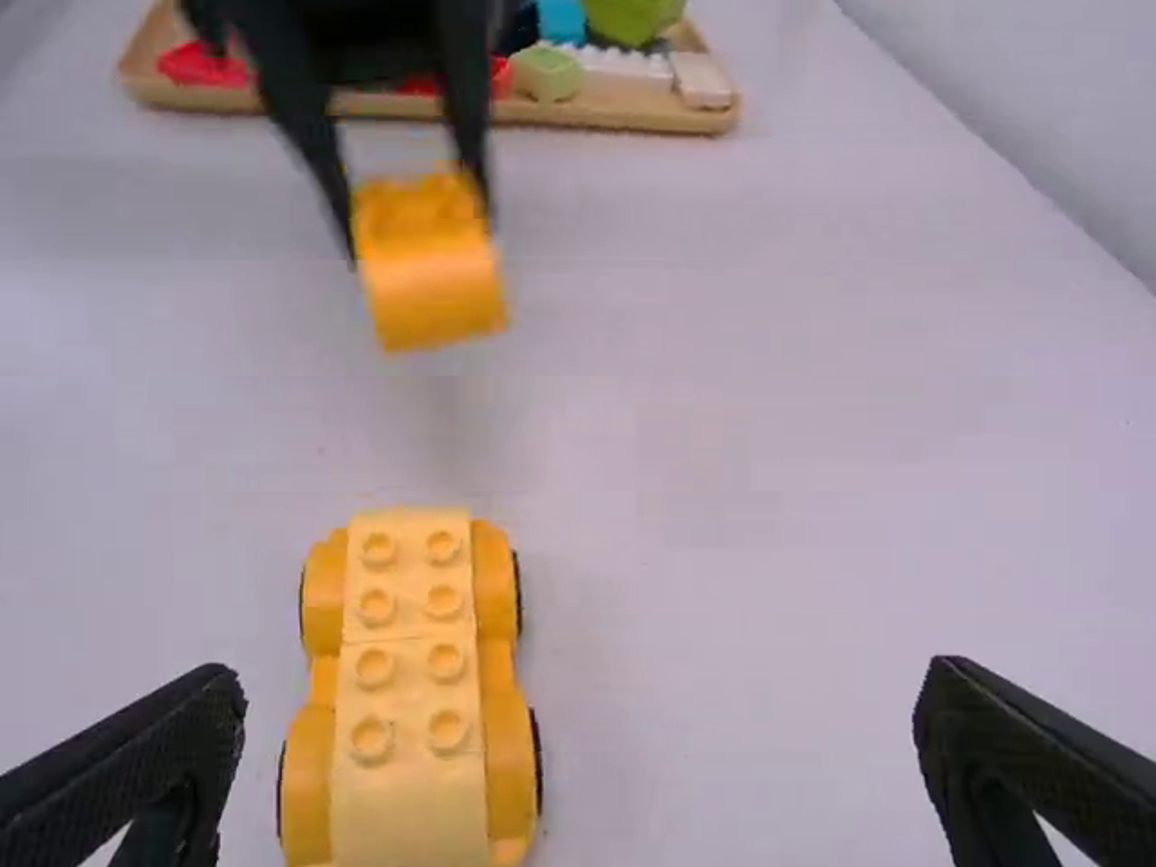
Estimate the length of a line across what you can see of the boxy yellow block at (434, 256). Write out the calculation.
Physical size ≈ 3.3 cm
Edges: (362, 274), (492, 242)
Size in pixels = √((492 - 362)² + (274 - 242)²) = 134 px
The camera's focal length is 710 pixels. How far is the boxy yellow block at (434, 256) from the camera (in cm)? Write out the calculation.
Distance = focal length × physical size / size in pixels = 710 × 3.3 / 134 = 17.5 cm
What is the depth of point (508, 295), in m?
0.324
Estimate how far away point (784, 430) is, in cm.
28.7
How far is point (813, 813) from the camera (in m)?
0.190
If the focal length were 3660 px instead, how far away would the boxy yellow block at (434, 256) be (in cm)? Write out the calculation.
Distance = focal length × physical size / size in pixels = 3660 × 3.3 / 134 = 90.1 cm
